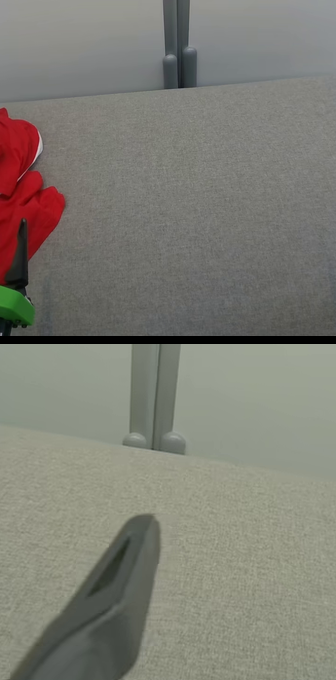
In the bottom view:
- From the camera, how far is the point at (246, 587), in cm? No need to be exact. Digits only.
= 30
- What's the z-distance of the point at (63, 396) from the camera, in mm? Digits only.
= 766
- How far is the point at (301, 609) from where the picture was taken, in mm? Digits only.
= 288
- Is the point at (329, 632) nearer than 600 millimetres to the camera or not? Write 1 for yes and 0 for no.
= 1
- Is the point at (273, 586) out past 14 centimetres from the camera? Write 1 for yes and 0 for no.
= 1
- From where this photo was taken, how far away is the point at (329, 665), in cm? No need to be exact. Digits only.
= 26
